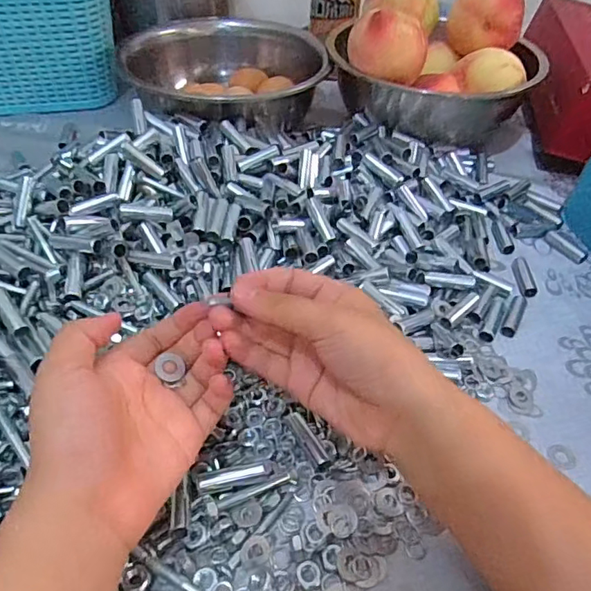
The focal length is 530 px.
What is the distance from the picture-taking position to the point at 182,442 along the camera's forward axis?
0.27 meters

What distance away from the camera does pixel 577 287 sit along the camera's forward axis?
446 mm

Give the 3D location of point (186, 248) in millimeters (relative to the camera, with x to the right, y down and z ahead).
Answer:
(-85, -37, 411)

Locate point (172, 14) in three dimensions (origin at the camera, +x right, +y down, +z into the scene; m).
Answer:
(-0.161, -0.369, 0.692)

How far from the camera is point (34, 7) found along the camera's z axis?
548mm

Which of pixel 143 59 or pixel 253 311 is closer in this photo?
pixel 253 311

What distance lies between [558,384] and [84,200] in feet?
1.23

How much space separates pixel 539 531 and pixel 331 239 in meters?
0.25

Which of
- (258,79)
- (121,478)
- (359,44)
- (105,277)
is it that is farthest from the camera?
(258,79)

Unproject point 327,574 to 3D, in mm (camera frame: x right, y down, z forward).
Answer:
(17, 144, 273)

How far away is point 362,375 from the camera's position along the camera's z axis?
0.843ft

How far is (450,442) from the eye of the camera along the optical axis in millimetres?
245

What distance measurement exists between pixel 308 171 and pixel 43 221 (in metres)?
0.22

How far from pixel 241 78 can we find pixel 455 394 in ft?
1.68

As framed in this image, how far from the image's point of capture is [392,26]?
0.50 meters

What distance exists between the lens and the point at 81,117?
2.022ft

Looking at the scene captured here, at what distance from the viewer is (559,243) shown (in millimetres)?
476

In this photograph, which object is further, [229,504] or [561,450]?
[561,450]

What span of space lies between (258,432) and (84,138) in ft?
1.38

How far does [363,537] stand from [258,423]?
91 mm

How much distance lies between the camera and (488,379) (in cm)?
36.4

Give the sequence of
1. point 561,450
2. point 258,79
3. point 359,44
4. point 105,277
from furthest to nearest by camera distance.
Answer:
point 258,79
point 359,44
point 105,277
point 561,450

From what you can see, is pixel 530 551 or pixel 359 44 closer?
pixel 530 551
